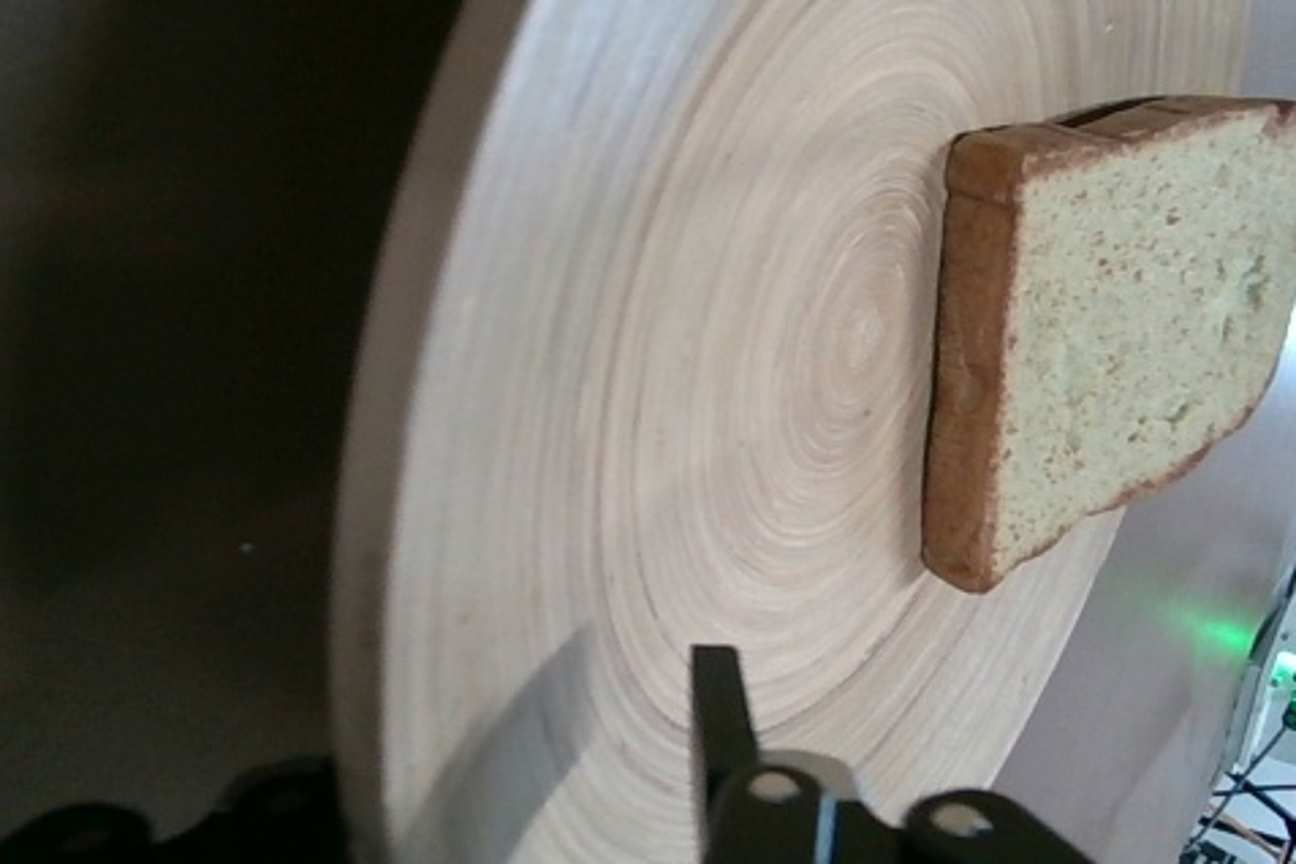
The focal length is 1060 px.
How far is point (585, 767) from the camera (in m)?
0.170
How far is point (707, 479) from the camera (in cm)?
19.2
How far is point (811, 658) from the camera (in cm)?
23.8
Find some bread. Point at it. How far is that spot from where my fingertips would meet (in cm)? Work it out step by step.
Where the fingertips would meet: at (567, 706), depth: about 16.4 cm
Bread: at (1123, 254), depth: about 25.4 cm
Ahead = object depth - fingertip depth = 25.4 - 16.4 = 9.0 cm
Right of the fingertips: about 12.9 cm
Down from the fingertips: about -7.5 cm
Total distance = sqrt(ahead^2 + right^2 + down^2) = sqrt(9.0^2 + 12.9^2 + (-7.5)^2) = 17.4 cm
